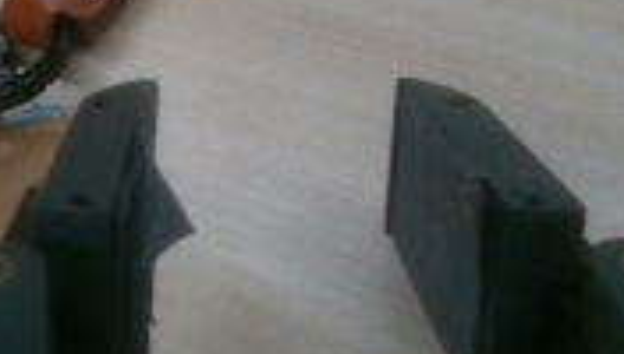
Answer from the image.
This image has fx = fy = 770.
Q1. What is the distance between the camera and pixel column 33, row 107?
(A) 0.071 m
(B) 0.140 m
(C) 0.100 m
(D) 0.197 m
A1. B

Q2. Tell me which of pixel column 225, row 207 and pixel column 505, row 175 sits nearer to the lens.
(A) pixel column 225, row 207
(B) pixel column 505, row 175
A2. B

Q3. How far off is pixel column 86, row 47 from pixel column 33, row 107?
(A) 0.028 m
(B) 0.017 m
A3. B

Q4. Need the closer of pixel column 615, row 263 and pixel column 86, row 47 to the camera.
(A) pixel column 86, row 47
(B) pixel column 615, row 263
A4. B

Q5. I want to know how far pixel column 366, row 299 is from the camera.
(A) 0.033 m
(B) 0.064 m
(C) 0.126 m
(D) 0.017 m
A5. C

Q6. Can you tell how far pixel column 469, row 224 is from the camera?
(A) 0.079 m
(B) 0.133 m
A6. A

Q7. How far do you reckon pixel column 615, row 263 is from pixel column 505, row 175 (metres)?
A7. 0.012 m

